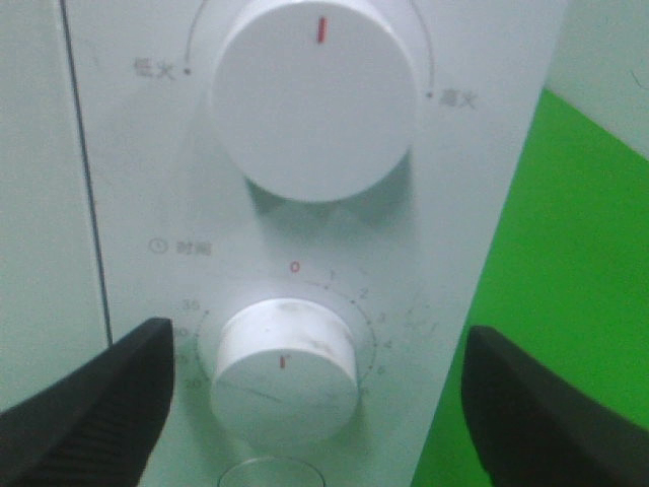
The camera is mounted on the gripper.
- To reach the round button located at (316,91), how far do I go left or right, up or down, forward or back? Tell me briefly.
- Should be 0.2 centimetres left, 6.3 centimetres up and 1.3 centimetres back.
